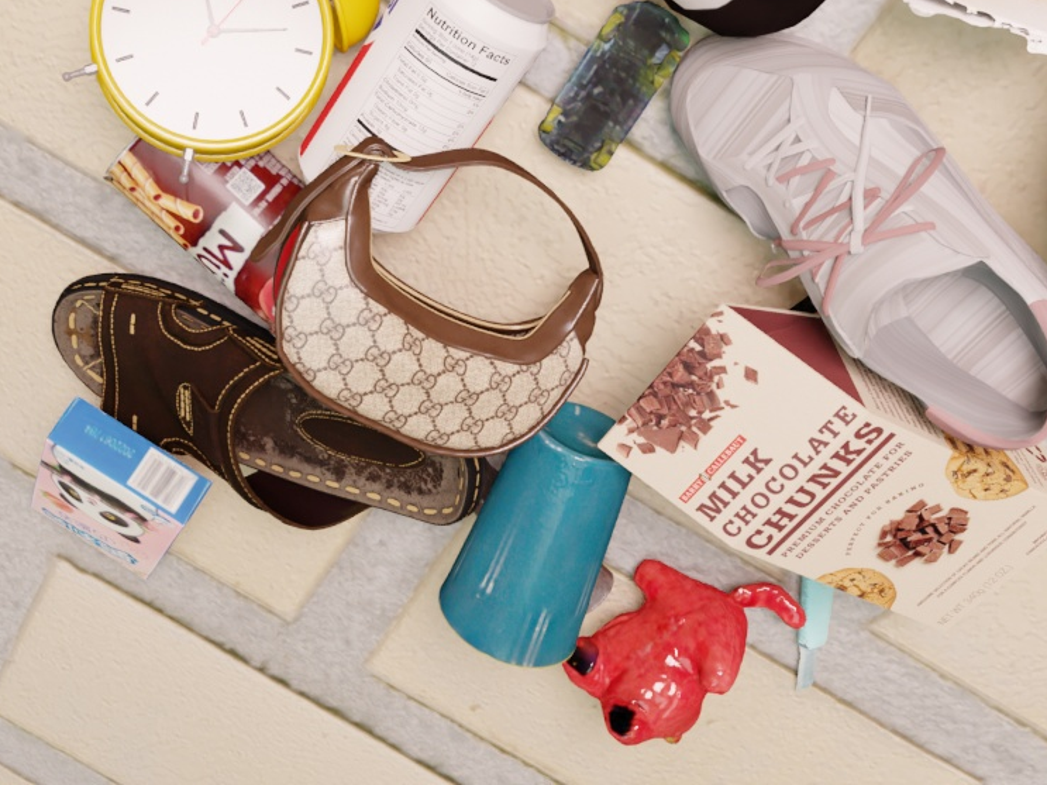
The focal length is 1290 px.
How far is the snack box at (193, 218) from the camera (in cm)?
66.1
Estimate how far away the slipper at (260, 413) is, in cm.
70.1
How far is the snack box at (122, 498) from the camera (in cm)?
74.6
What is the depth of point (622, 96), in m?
0.597
